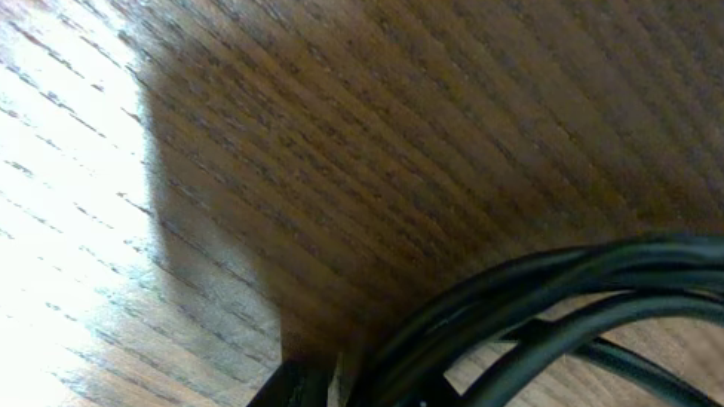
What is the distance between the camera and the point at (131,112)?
2.6 inches
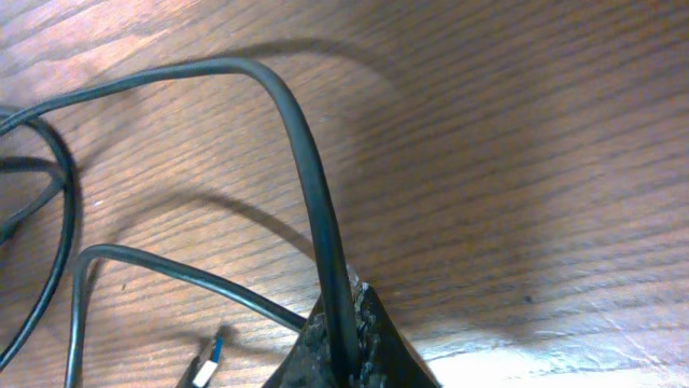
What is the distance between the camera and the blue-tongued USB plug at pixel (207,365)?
5.3 inches
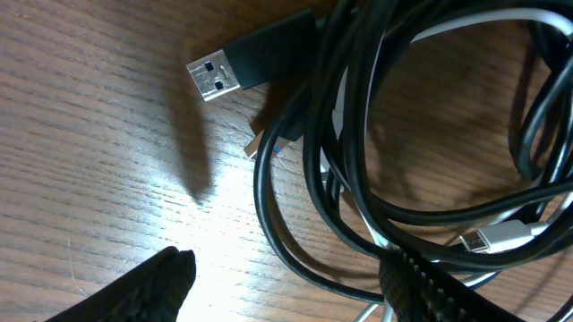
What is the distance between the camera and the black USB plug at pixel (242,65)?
3.4 inches
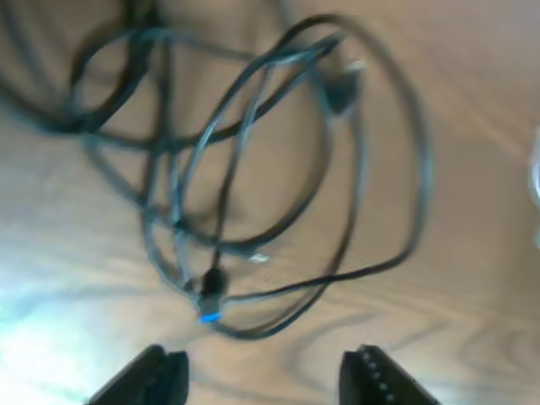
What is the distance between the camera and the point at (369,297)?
14.6 inches
